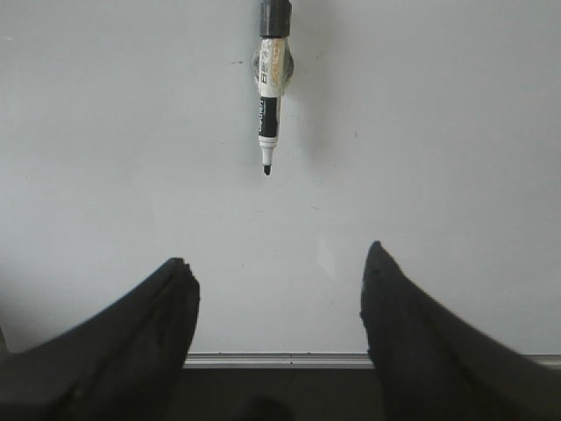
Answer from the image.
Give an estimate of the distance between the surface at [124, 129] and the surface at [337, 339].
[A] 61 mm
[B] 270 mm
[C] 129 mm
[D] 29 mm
B
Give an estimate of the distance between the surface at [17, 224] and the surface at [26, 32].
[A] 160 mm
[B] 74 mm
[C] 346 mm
A
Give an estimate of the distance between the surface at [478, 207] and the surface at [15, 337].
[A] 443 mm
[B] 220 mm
A
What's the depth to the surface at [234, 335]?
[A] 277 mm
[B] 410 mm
B
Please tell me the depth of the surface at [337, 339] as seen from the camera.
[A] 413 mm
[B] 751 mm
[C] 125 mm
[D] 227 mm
A
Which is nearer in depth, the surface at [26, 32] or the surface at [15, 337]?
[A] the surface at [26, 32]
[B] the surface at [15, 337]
A
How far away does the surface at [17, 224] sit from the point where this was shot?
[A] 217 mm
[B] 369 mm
B
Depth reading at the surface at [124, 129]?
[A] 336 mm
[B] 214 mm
A
